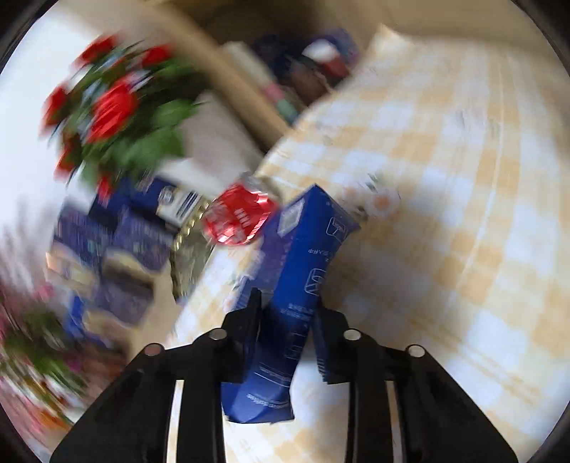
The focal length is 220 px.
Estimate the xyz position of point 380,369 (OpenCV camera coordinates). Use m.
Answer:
(0.031, 0.043, 0.056)

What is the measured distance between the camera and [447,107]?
0.16m

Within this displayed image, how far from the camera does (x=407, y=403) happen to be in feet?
0.15

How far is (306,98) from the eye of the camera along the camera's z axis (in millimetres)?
405

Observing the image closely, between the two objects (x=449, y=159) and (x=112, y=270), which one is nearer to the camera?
(x=449, y=159)

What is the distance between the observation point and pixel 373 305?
0.442 ft

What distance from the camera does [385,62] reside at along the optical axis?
10.93 inches

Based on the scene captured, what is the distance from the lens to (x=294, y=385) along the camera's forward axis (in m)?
0.14

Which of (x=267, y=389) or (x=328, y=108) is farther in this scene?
(x=328, y=108)

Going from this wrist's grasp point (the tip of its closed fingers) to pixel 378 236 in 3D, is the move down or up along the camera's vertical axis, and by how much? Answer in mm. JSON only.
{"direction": "up", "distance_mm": 35}

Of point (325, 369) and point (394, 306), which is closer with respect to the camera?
point (325, 369)

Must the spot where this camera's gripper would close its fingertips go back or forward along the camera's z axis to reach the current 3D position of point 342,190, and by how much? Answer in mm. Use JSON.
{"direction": "forward", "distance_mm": 69}

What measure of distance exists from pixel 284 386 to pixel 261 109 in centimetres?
35.0

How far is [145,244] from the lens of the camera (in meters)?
0.47

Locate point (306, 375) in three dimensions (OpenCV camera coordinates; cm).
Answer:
(1.6, 9.9, 13.4)

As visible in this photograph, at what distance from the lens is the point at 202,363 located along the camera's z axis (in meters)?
0.06

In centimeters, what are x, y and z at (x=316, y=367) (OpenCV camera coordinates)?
(2.3, 9.1, 13.3)

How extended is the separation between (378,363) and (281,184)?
227 mm

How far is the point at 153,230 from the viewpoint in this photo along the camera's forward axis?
0.48 m

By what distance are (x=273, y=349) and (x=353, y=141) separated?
0.731ft

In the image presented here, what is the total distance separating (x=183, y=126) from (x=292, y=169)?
170 millimetres

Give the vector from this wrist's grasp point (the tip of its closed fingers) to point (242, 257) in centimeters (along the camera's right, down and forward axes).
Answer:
(-4.5, -1.3, 10.6)

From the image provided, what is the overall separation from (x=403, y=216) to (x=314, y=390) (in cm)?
14.4

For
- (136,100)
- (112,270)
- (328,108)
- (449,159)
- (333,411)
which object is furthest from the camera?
(112,270)

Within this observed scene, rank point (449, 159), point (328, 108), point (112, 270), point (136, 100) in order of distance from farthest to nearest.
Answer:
point (112, 270)
point (328, 108)
point (136, 100)
point (449, 159)

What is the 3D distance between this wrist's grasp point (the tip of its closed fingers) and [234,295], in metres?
0.10

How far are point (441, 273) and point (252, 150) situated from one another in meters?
0.35
